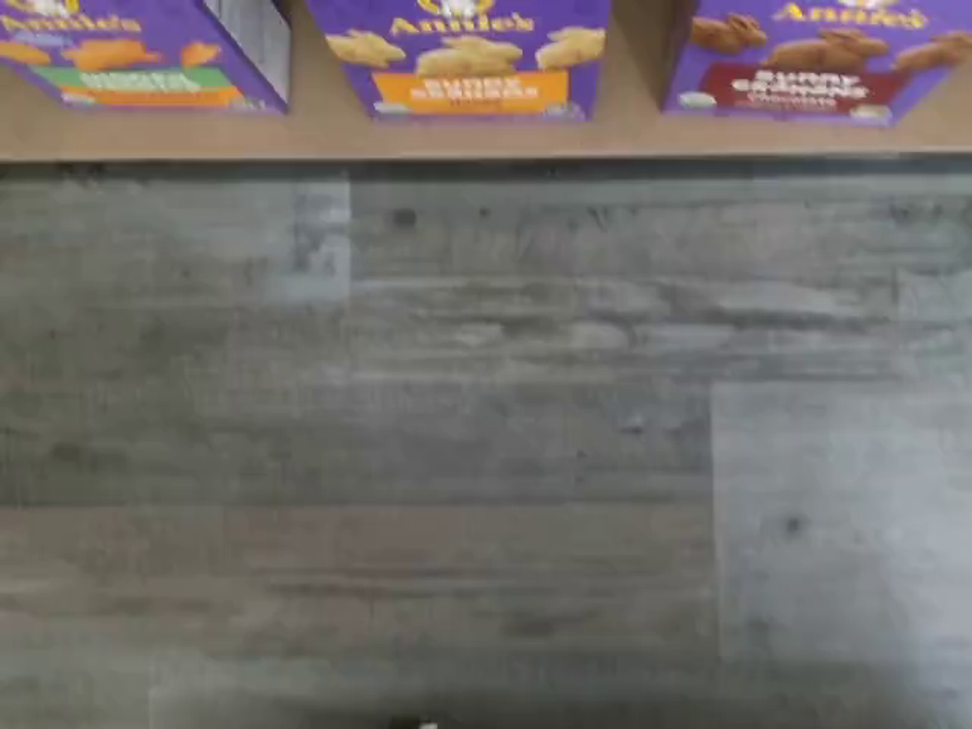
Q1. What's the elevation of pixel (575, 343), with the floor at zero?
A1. Its height is 0.000 m.

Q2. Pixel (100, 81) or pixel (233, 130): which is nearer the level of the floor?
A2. It's pixel (233, 130).

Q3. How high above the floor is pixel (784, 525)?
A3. It's 0.000 m up.

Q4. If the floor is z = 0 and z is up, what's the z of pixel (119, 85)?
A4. It's 0.125 m up.

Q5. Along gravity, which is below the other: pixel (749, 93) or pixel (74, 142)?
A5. Pixel (74, 142) is lower.

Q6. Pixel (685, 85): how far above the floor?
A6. Its height is 0.119 m.

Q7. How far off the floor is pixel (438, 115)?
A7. It's 0.085 m up.

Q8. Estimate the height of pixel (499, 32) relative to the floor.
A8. Its height is 0.203 m.

